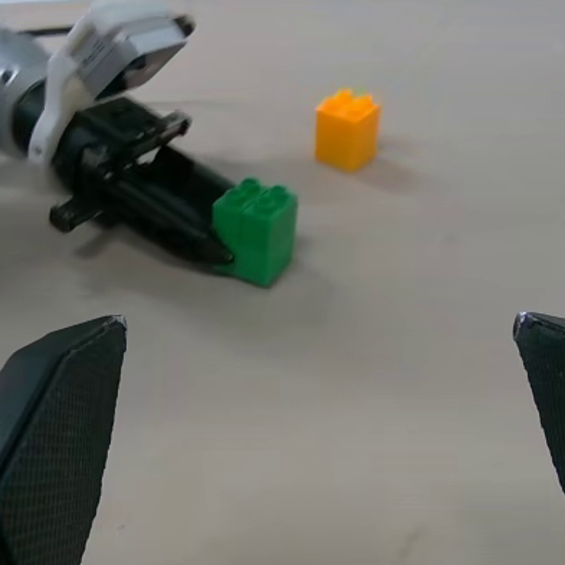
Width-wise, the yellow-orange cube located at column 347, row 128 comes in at forty-three millimetres.
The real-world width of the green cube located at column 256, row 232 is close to forty-two millimetres.
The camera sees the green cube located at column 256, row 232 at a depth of two hundred seventy-three millimetres.
